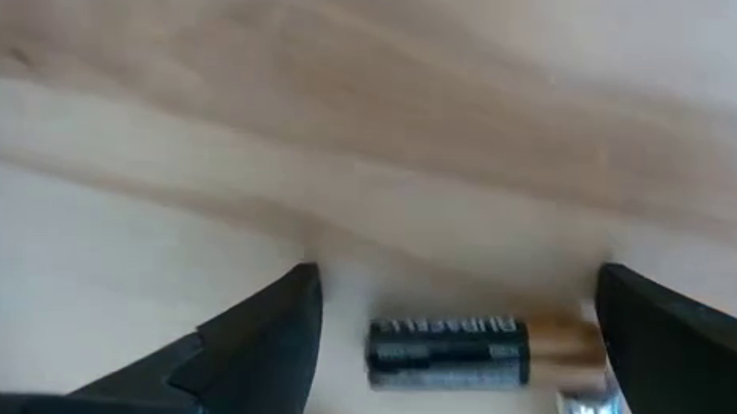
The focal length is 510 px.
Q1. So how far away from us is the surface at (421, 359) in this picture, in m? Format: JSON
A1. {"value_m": 0.101}

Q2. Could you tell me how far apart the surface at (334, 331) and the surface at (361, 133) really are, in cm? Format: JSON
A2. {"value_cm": 4.3}

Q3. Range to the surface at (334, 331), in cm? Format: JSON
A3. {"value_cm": 10.7}

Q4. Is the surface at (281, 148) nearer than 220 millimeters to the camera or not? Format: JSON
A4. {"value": true}

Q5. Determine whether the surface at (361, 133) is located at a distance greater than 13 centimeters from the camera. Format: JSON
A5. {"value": false}

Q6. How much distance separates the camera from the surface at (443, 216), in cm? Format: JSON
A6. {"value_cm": 9.5}

